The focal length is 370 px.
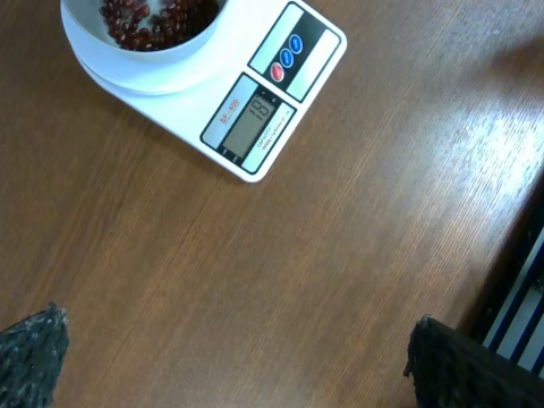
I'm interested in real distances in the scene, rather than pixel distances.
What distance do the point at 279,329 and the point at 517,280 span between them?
206 mm

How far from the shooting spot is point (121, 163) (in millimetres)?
313

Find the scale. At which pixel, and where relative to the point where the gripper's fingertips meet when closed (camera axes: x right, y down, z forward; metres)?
(261, 108), offset (-0.001, -0.114, 0.214)

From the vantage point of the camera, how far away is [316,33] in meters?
0.32

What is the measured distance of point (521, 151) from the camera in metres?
0.35

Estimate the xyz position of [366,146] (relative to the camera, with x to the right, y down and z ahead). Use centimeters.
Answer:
(8.3, -5.1, 33.4)

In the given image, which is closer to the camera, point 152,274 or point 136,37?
point 136,37

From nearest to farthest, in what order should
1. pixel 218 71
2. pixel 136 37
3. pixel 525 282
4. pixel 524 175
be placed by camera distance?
pixel 136 37, pixel 218 71, pixel 525 282, pixel 524 175

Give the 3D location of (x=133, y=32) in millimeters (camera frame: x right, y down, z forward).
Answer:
(-107, -132, 274)

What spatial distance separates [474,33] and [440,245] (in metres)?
0.20

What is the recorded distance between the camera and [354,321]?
12.84 inches

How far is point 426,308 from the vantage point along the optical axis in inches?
13.12

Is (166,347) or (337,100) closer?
(166,347)

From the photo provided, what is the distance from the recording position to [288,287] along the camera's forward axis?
1.056 feet

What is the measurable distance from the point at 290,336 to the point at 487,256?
18.9 cm

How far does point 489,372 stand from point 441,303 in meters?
0.29

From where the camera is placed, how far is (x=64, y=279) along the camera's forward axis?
0.995 ft

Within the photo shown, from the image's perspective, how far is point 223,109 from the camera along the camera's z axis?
302 mm
